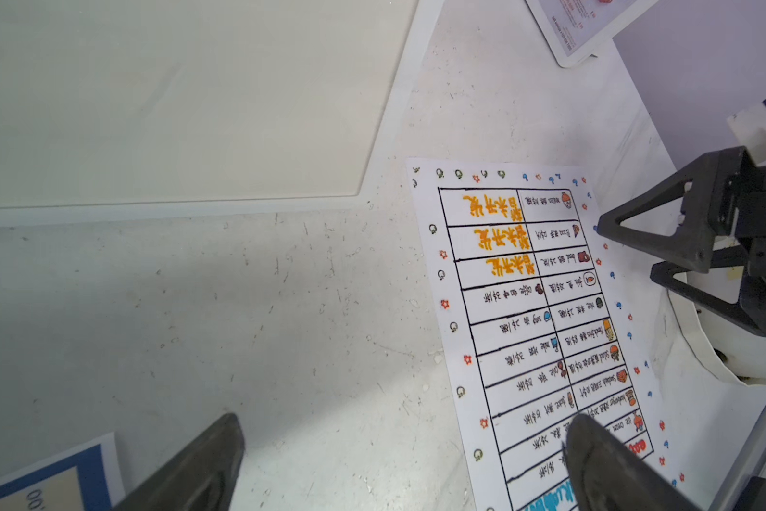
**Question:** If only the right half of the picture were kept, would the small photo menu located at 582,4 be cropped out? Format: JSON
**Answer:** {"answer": "no"}

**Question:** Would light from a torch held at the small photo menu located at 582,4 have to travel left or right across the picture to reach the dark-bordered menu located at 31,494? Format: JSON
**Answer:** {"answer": "left"}

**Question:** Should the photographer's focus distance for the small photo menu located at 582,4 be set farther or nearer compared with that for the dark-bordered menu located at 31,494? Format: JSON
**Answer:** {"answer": "farther"}

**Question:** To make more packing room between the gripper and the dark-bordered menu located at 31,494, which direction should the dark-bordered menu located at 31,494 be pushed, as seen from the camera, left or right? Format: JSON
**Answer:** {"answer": "left"}

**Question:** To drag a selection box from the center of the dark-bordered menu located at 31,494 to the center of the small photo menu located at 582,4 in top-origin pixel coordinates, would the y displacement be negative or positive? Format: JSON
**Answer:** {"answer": "negative"}

